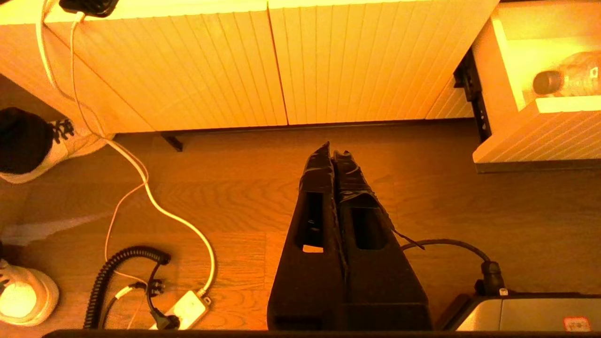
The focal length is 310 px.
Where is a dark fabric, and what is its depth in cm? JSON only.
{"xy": [26, 132], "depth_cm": 72.1}
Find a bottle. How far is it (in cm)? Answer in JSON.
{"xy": [568, 81], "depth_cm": 48.5}
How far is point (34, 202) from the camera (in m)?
0.832
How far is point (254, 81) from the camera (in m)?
0.551
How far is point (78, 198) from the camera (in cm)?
82.7
